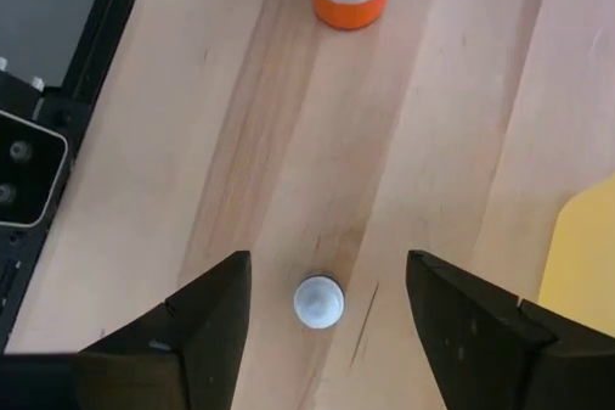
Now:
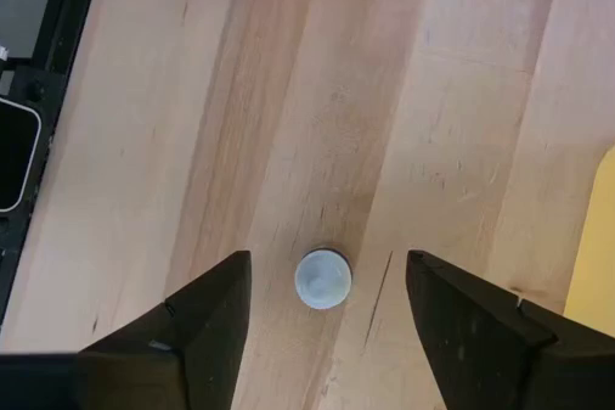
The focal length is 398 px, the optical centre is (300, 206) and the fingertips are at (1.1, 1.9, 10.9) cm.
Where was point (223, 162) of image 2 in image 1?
[230, 194]
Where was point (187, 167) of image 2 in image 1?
[198, 196]
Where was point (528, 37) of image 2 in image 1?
[502, 102]
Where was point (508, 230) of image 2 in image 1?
[481, 268]
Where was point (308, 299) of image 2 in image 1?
[304, 318]
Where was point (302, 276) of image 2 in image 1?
[299, 298]
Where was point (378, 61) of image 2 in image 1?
[374, 113]
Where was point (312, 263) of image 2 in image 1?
[309, 287]
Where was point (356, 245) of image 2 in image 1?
[347, 273]
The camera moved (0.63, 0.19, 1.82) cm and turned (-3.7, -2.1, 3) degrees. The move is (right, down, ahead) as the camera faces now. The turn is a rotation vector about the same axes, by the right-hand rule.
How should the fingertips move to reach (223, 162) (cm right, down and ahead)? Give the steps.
Same point in image 1: (230, 194)
Lens distortion: small
Without the rotation = (230, 194) rotated by (3.7, 2.1, -3) degrees = (244, 172)
Parallax in x = 244 − 223 = 21 px
Pixels from centre = 244 − 300 = -56 px
Depth = (focal length × move right − pixels from centre × move ahead) / parallax = (398 × 0.63 − (-56) × 1.82) / 21 = (250.74 − (-101.92)) / 21 = 352.66 / 21 = 16.8 cm
Right of the camera = (x − centre x) × depth / focal length = (223 − 300) × 16.8 / 398 = -3.3 cm
Down from the camera = (y − centre y) × depth / focal length = (162 − 206) × 16.8 / 398 = -1.9 cm
From the fingertips = (right, down, depth) − fingertips = (-3.3, -1.9, 16.8) − (1.1, 1.9, 10.9) = (-4.4, -3.8, 5.9) cm
If I closed now, would that point be between the fingertips? no
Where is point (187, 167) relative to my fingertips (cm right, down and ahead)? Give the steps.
Same point in image 1: (198, 196)
Lens distortion: small
Without the rotation = (198, 196) rotated by (3.7, 2.1, -3) degrees = (212, 175)
Parallax in x = 212 − 187 = 25 px
Pixels from centre = 212 − 300 = -88 px
Depth = (focal length × move right − pixels from centre × move ahead) / parallax = (398 × 0.63 − (-88) × 1.82) / 25 = (250.74 − (-160.16)) / 25 = 410.9 / 25 = 16.4 cm
Right of the camera = (x − centre x) × depth / focal length = (187 − 300) × 16.4 / 398 = -4.7 cm
Down from the camera = (y − centre y) × depth / focal length = (167 − 206) × 16.4 / 398 = -1.6 cm
From the fingertips = (right, down, depth) − fingertips = (-4.7, -1.6, 16.4) − (1.1, 1.9, 10.9) = (-5.8, -3.5, 5.5) cm
If I closed now, would that point be between the fingertips? no
